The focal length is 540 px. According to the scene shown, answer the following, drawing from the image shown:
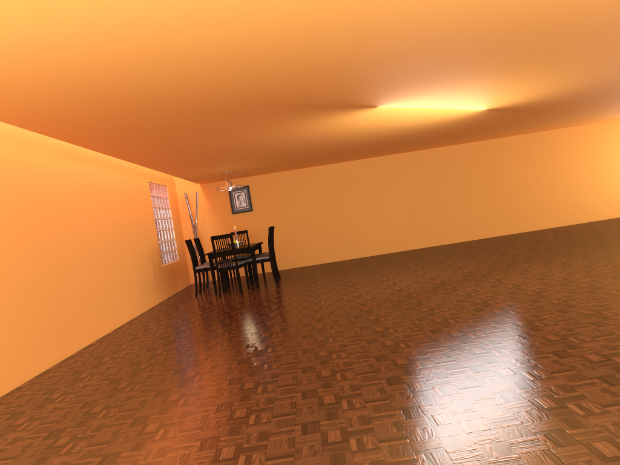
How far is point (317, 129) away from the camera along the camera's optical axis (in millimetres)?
5393

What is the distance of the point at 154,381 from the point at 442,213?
712cm

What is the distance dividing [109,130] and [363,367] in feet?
8.31

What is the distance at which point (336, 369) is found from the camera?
9.79ft

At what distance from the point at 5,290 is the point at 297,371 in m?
2.22

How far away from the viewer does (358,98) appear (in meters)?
4.19

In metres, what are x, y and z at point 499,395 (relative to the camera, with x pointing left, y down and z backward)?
(-0.79, 0.68, -2.25)

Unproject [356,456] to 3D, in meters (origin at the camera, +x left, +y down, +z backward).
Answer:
(-0.16, 0.79, -1.89)

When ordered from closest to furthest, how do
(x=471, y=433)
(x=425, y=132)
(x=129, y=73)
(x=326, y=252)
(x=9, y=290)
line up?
1. (x=471, y=433)
2. (x=129, y=73)
3. (x=9, y=290)
4. (x=425, y=132)
5. (x=326, y=252)

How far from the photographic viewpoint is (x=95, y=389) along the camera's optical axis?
334cm

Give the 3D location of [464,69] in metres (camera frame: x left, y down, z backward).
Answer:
(-1.08, -1.14, -3.77)

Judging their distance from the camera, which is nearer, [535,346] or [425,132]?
[535,346]

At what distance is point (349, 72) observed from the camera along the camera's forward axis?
132 inches

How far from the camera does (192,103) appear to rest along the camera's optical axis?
11.6 feet

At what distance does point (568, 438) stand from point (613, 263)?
3779 mm

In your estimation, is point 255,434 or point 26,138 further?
point 26,138

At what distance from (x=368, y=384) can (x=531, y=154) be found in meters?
8.05

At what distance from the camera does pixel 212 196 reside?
31.0 feet

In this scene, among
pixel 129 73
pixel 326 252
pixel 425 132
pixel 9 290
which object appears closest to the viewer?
pixel 129 73

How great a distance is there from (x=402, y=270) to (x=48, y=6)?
18.3ft

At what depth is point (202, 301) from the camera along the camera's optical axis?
686 centimetres

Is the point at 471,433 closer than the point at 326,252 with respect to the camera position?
Yes

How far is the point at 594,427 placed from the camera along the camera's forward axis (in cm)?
183
